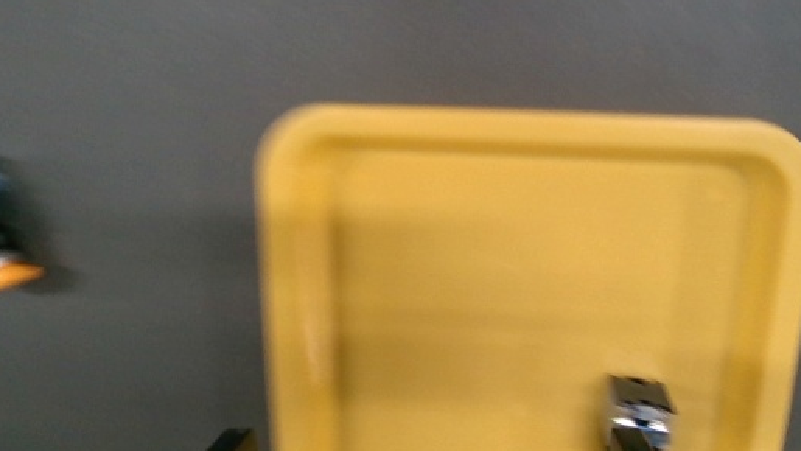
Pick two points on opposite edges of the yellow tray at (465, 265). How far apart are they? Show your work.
True span ≈ 26.8 cm
Edges: (268, 356), (797, 356)
Span in pixels = 797 - 268 = 529 px
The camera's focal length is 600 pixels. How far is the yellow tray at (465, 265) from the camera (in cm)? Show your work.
Depth = focal length · true span / span in pixels = 600 · 26.8 / 529 = 30.4 cm
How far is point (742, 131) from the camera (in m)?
0.274
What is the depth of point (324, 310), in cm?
33.4
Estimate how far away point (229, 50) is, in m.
0.319
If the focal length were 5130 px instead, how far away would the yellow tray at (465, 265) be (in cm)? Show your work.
Depth = focal length · true span / span in pixels = 5130 · 26.8 / 529 = 259.9 cm
